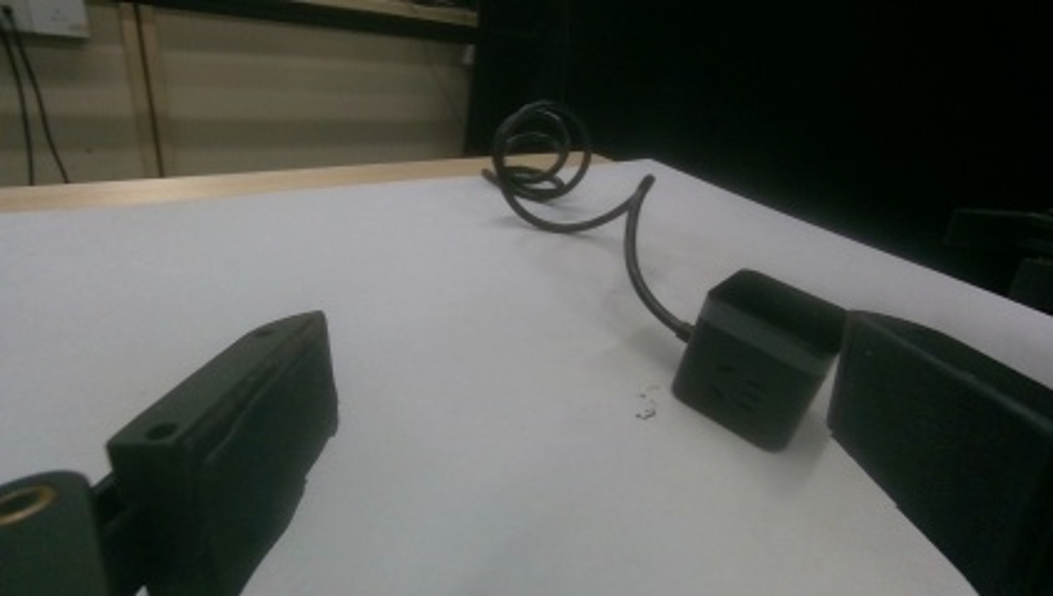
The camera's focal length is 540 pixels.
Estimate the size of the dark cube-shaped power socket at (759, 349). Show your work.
Real size ≈ 7.4 cm
Opposite edges: (723, 422), (791, 287)
Size in the image = sqrt((791 - 723)^2 + (422 - 287)^2) = 151 px
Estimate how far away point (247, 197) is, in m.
0.37
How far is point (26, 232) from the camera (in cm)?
28.2
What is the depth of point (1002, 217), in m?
0.33
